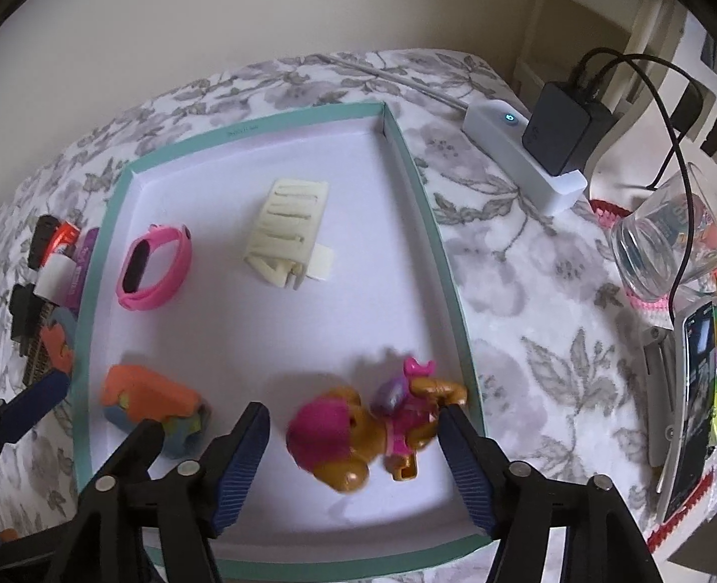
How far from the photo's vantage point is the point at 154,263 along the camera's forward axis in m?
0.185

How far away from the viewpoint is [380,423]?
4.26 inches

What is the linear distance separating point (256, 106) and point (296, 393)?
0.278 meters

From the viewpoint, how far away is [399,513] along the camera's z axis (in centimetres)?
12.3

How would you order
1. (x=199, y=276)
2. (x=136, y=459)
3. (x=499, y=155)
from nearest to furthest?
1. (x=136, y=459)
2. (x=199, y=276)
3. (x=499, y=155)

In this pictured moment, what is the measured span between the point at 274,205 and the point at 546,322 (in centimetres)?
17.0

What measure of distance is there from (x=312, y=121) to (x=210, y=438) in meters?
0.233

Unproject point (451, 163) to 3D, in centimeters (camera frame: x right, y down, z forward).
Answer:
(7.3, -10.1, 22.0)

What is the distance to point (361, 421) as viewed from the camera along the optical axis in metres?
0.101

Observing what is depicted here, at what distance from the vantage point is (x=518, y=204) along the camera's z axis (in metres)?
0.204

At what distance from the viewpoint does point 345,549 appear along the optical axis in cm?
11.4

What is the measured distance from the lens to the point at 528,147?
188 mm

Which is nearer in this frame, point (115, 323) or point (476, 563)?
point (476, 563)

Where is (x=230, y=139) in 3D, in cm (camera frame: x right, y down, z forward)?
(-10.3, -12.8, 21.5)

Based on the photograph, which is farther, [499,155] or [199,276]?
[499,155]

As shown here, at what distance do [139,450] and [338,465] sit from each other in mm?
77

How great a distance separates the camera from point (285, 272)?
138mm
